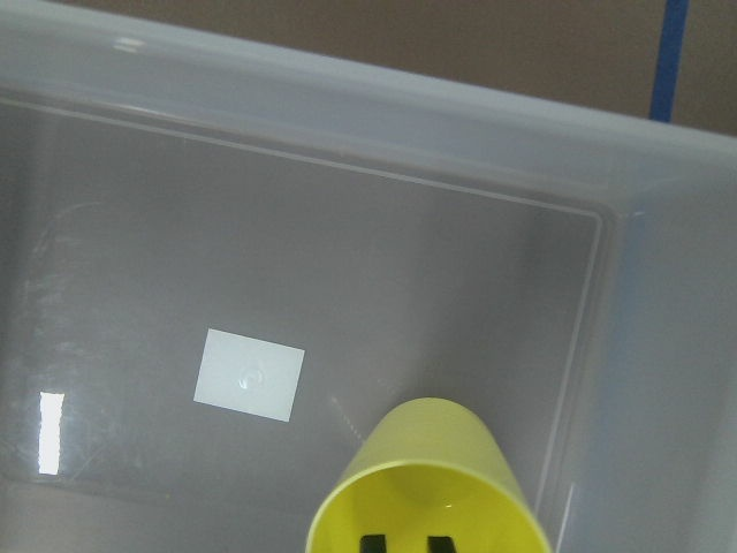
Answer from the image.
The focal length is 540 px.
Operator: Estimate depth: the white label seen at (249, 375). [centimetres]
Robot: 24.8 cm
Operator: Between the point at (154, 259) and the white label seen at (249, 375), how far is it? [centimetres]
Robot: 6.7 cm
Operator: Depth reading at the yellow cup seen at (426, 483)? [centimetres]
Robot: 24.0 cm
Operator: How far is the point at (154, 259) from me, looking through this camera? [centimetres]
Robot: 24.1 cm
Operator: quick q: the point at (704, 429) farther from cam than the point at (242, 439)?
Robot: no
